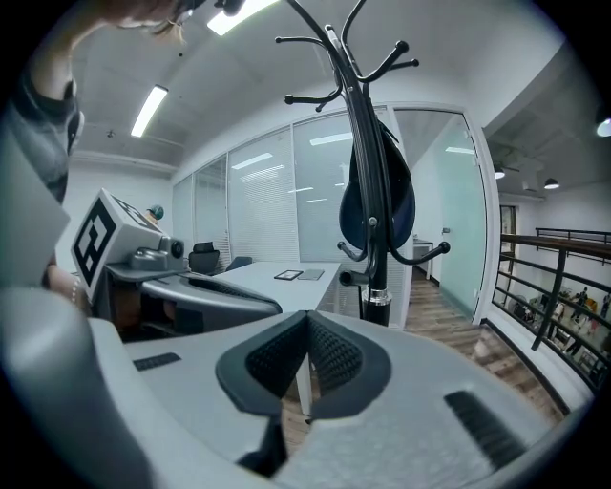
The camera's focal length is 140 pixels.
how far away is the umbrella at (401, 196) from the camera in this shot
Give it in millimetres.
232 millimetres.
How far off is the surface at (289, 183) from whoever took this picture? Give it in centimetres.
153.9 centimetres.
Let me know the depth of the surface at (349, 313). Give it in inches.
56.1 inches.
